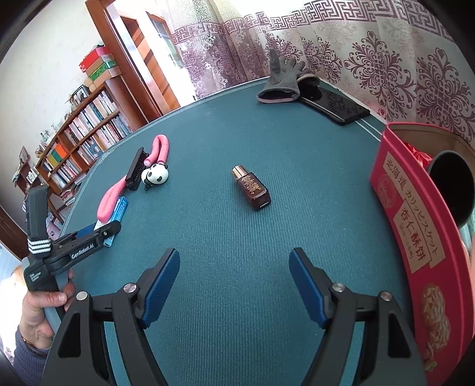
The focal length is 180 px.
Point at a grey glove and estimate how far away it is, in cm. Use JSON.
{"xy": [282, 80], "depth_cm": 31.0}
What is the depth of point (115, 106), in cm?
105.7
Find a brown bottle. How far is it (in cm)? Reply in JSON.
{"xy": [252, 188], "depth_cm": 17.3}
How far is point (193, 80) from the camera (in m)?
0.487
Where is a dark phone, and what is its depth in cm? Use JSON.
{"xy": [332, 105], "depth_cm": 24.0}
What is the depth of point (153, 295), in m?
0.072
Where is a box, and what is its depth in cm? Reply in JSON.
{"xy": [119, 208], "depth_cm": 25.6}
